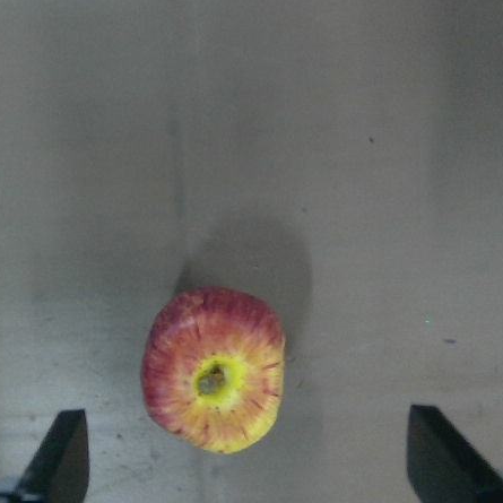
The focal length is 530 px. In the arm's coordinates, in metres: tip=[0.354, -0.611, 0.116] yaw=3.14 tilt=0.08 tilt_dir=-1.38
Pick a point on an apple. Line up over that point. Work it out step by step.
Apple: at (211, 372)
Going straight down, the gripper lands at: (238, 371)
Gap right in the picture ≈ -0.011 m
Gap up in the picture ≈ -0.002 m
Picture right, in the arm's axes = (cos(yaw), sin(yaw)) = (cos(3.14), sin(3.14)) = (-1.000, 0.002)
Picture up, in the arm's axes = (-sin(yaw), cos(yaw)) = (-0.002, -1.000)
Move = gap right × picture right + gap up × picture up = -0.011 × (-1.000, 0.002) + (-0.002) × (-0.002, -1.000) = (0.011, 0.002) m
Target = tip + move = (0.354, -0.611) + (0.011, 0.002) = (0.365, -0.609) m
Distance to move = √(0.011² + 0.002²) = 0.011 m
Already lined up (within 0.02 m)? 0.011 < 0.02, so yes
